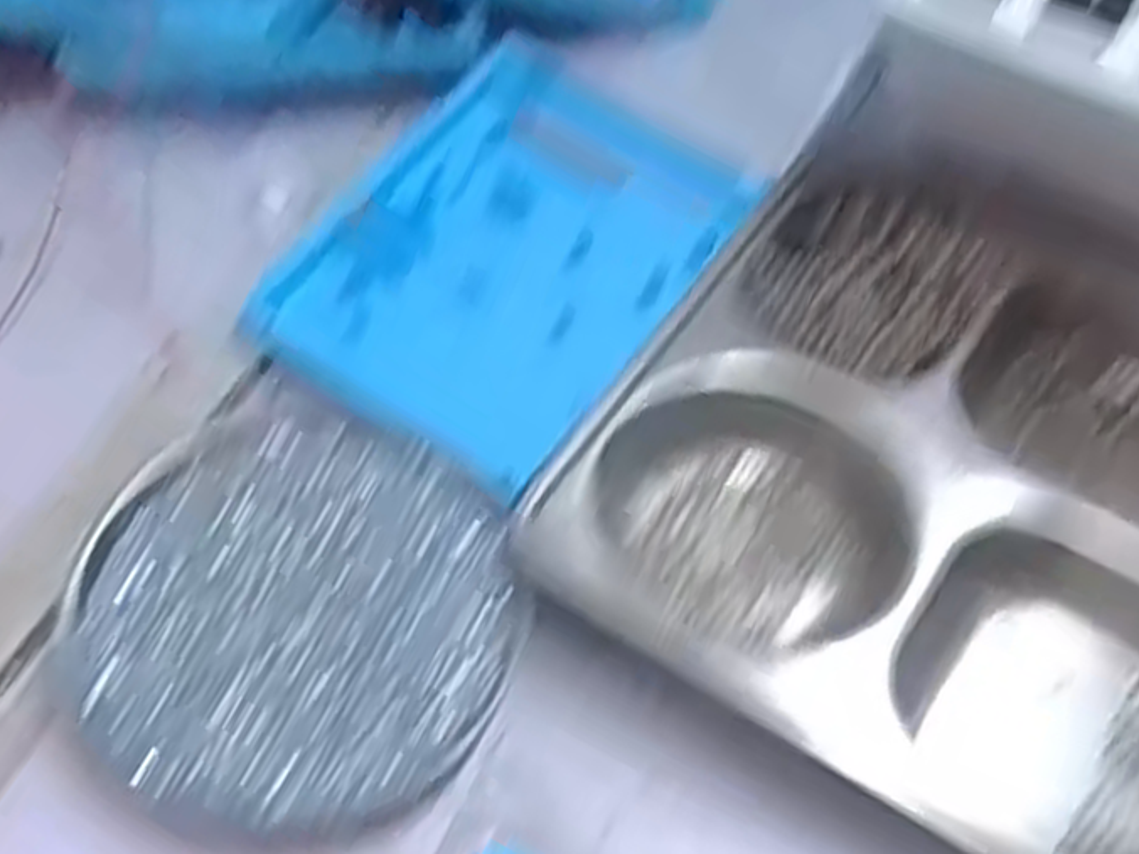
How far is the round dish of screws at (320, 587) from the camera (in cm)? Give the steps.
Endpoints: (62, 616), (530, 613)
True size ≈ 14.4 cm
Size in pixels = √((530 - 62)² + (616 - 613)²) = 468 px
Focal length ≈ 1340 px
Distance from the camera = focal length × true size / size in pixels = 1340 × 14.4 / 468 = 41.2 cm
